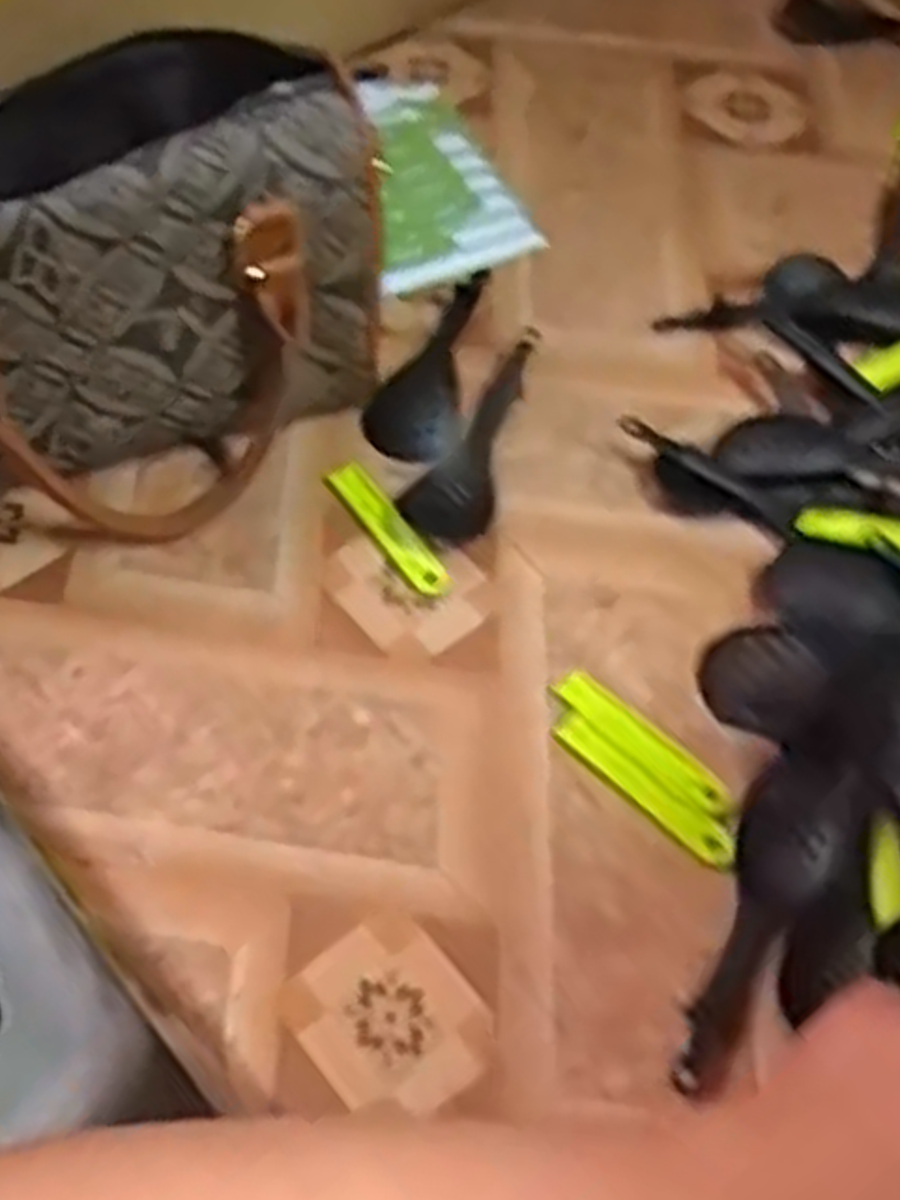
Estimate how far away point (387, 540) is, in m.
0.590
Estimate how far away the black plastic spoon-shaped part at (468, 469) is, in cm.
62.2
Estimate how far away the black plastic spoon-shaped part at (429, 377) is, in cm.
65.4
